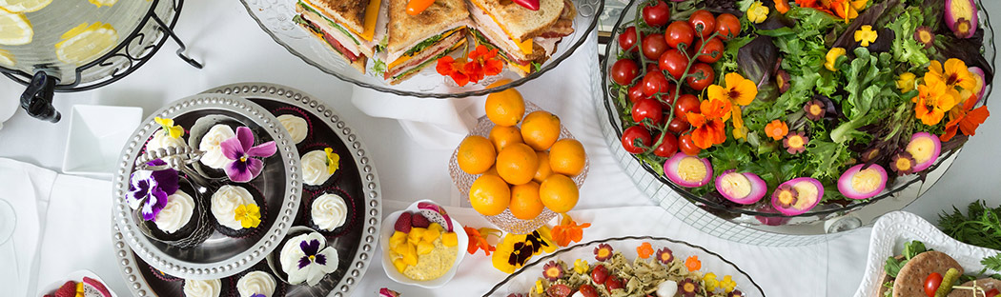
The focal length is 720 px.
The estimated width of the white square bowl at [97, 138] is eight centimetres.
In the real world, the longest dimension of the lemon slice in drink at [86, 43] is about seven centimetres.
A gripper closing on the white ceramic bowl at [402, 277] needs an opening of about eleven centimetres.
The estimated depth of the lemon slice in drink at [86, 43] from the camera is eighty centimetres.
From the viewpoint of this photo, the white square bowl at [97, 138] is ninety-five centimetres away.
